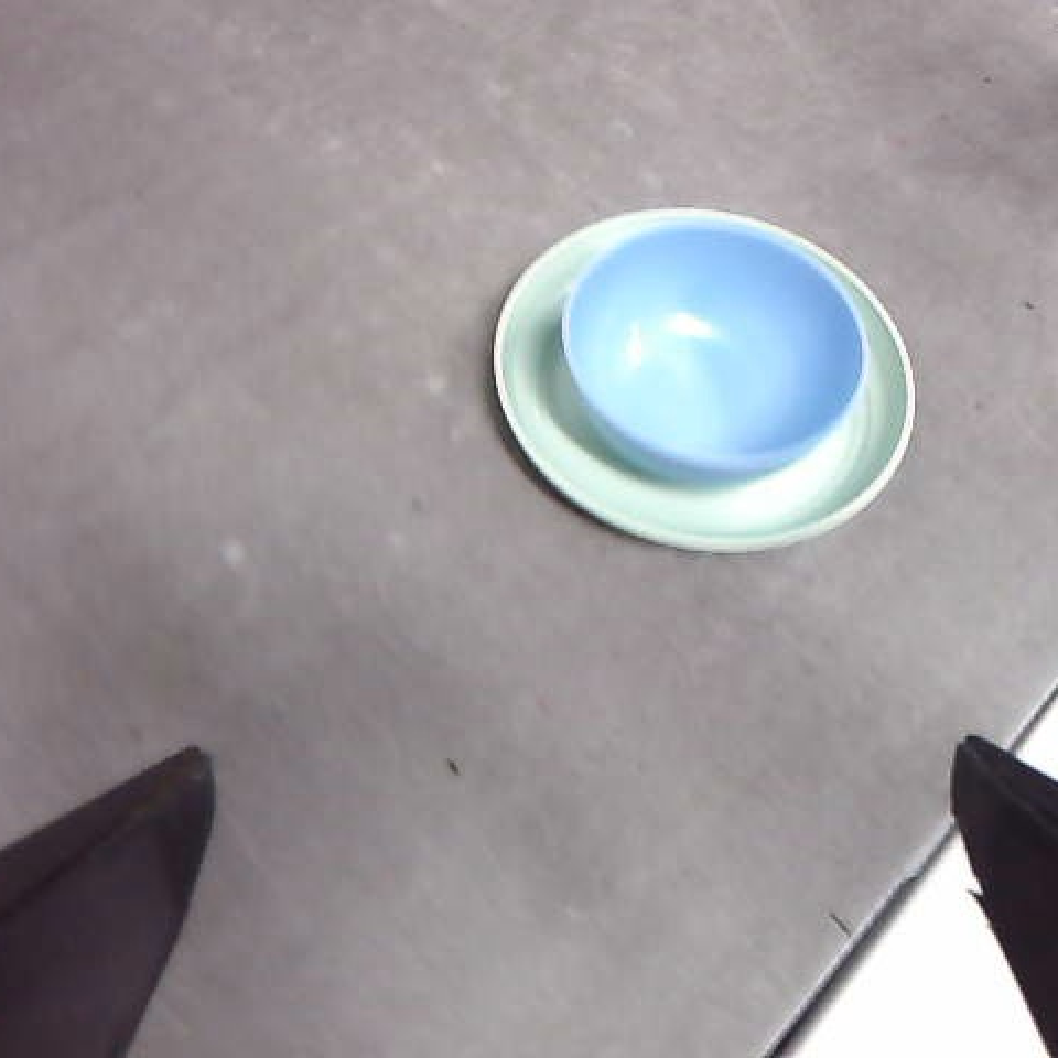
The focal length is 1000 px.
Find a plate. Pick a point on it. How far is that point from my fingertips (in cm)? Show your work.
Where the fingertips would meet: at (595, 770), depth: about 12.3 cm
Plate: at (807, 497), depth: about 47.2 cm
Forward = object depth - fingertip depth = 47.2 - 12.3 = 34.9 cm
Right of the fingertips: about 10.3 cm
Down from the fingertips: about -4.5 cm
Total distance = sqrt(forward^2 + right^2 + down^2) = sqrt(34.9^2 + 10.3^2 + (-4.5)^2) = 36.7 cm
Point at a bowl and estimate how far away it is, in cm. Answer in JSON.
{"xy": [710, 336], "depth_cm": 49.7}
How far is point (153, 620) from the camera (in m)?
0.414
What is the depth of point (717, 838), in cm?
39.0
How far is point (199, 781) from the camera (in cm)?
12.0
